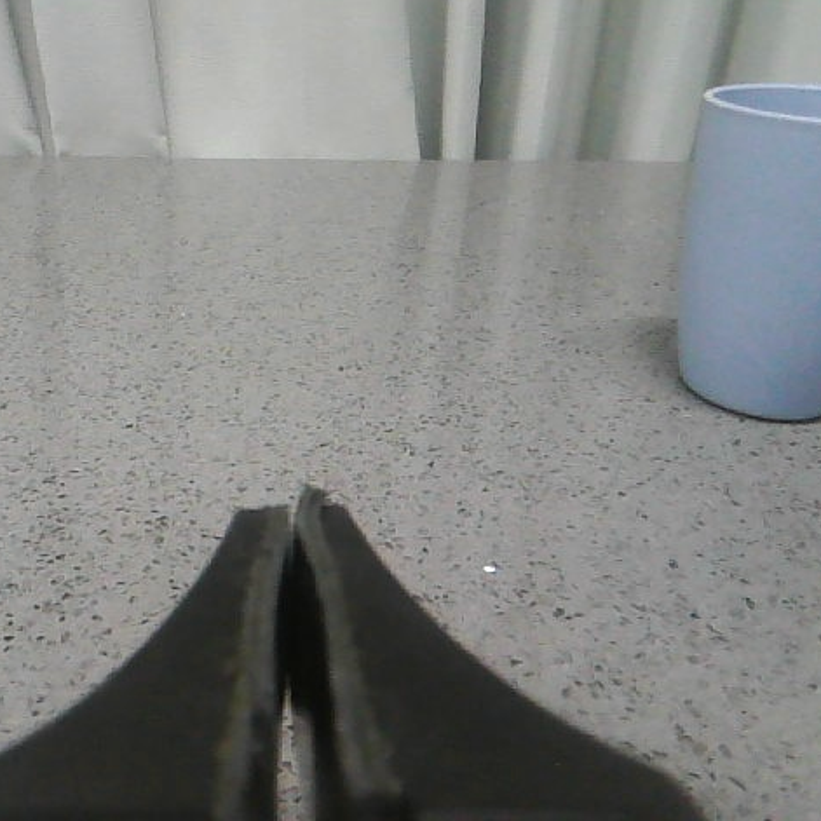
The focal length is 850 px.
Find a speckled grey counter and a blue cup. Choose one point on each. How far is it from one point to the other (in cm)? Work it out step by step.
Speckled grey counter: at (79, 368), depth ≈ 33.5 cm
Blue cup: at (767, 248), depth ≈ 27.3 cm
Difference across the image ≈ 23.7 cm
Depth difference = 33.5 − 27.3 = 6.2 cm
Straight-line distance = √(difference across the image² + depth difference²) = √(23.7² + 6.2²) = 24.5 cm
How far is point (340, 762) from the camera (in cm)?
6.8
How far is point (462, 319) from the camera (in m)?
0.384
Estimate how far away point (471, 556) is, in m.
0.234
